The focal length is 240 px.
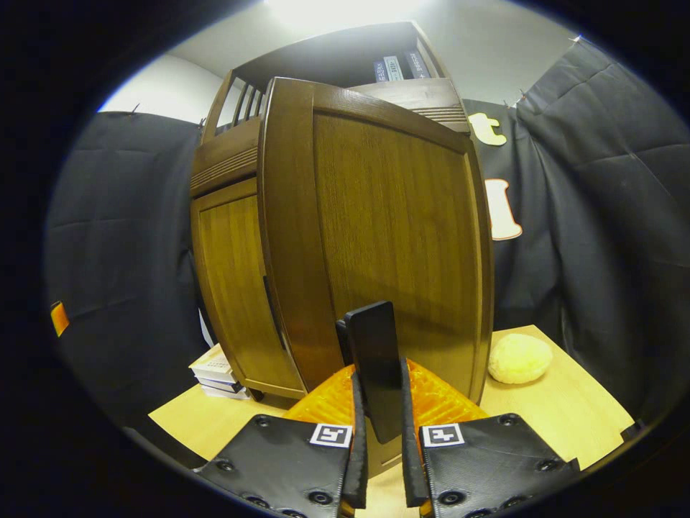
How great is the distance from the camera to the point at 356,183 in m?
0.169

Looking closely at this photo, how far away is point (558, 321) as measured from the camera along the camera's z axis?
656mm

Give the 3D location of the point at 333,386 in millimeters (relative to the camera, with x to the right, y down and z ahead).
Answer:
(-9, 73, 101)

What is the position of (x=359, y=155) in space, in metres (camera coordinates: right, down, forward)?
(0.008, -0.093, 0.167)

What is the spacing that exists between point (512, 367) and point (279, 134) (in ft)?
2.047

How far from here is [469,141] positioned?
0.244 m

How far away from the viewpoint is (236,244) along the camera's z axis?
38.6 cm

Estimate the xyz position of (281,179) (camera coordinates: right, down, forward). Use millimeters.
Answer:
(-41, -56, 133)

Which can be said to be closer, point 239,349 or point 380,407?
point 380,407

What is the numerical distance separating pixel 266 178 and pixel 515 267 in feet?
3.742

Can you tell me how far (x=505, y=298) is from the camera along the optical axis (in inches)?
35.28

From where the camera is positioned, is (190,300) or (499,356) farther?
(190,300)

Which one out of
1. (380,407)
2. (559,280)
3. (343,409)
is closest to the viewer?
(343,409)

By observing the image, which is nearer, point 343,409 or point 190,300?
point 343,409

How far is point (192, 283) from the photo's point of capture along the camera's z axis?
3.045 ft

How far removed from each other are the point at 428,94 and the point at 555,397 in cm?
75.0

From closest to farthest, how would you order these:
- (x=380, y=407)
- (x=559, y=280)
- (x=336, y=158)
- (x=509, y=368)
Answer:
(x=380, y=407) < (x=336, y=158) < (x=509, y=368) < (x=559, y=280)

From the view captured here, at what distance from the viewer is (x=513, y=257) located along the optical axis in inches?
34.78

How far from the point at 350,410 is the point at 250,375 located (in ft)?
1.642

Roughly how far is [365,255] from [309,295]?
5.6 cm

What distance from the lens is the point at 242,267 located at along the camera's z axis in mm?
391

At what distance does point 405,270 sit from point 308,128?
153 millimetres

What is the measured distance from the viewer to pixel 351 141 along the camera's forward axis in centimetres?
16.2
